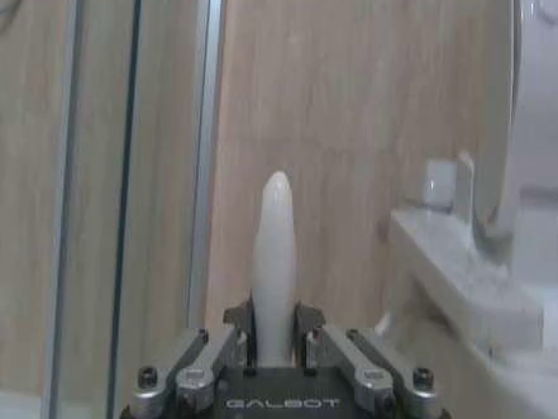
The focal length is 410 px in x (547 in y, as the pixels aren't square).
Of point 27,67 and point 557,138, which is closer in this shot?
point 557,138

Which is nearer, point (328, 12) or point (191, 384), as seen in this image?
point (191, 384)

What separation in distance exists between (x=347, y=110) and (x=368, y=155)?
0.080 metres

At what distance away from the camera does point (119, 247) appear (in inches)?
18.31

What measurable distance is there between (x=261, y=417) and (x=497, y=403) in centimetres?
38.9

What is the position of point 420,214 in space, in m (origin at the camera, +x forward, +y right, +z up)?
(0.624, 0.209, -0.006)

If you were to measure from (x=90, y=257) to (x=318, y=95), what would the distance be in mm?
540

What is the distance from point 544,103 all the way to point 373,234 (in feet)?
1.293

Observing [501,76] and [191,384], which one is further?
[501,76]

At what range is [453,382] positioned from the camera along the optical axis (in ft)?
1.658

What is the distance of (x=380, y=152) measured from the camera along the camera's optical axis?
2.747ft

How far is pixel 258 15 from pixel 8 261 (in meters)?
0.658

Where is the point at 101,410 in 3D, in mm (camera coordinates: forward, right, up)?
(456, -201, -170)

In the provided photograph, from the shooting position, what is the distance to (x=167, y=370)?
0.138 m

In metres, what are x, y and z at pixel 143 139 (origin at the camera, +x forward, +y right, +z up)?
(0.525, -0.178, 0.068)

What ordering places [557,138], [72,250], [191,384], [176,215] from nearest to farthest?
1. [191,384]
2. [72,250]
3. [557,138]
4. [176,215]

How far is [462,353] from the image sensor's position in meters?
0.496

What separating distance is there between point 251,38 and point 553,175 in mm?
569

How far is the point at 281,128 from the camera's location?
0.842 m

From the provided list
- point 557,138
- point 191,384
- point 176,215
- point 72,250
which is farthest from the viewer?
point 176,215

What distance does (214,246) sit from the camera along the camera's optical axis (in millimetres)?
842

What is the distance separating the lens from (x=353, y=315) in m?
0.832

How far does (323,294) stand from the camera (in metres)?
0.832
